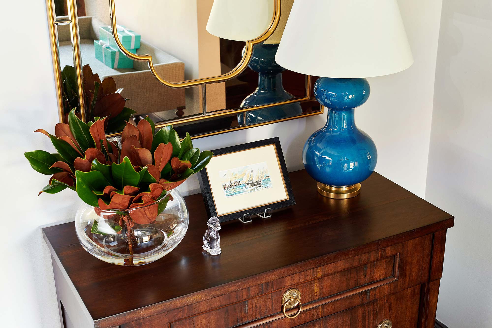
the glass bowl vase range from camera: 170 cm
the magnolia leaf arrangement at (117, 165) estimated length: 40 cm
the crystal dog figurine z-depth: 177 cm
